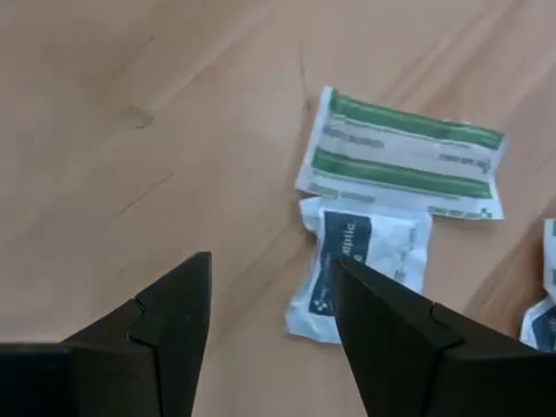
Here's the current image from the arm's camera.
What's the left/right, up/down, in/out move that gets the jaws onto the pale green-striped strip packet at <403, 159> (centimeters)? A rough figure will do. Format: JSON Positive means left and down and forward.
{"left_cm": -5, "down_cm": -3, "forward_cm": 4}
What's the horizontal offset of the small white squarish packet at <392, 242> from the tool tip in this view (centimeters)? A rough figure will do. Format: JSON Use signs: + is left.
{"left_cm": -5}
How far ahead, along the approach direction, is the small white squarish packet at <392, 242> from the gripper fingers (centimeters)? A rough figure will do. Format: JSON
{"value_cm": 3}
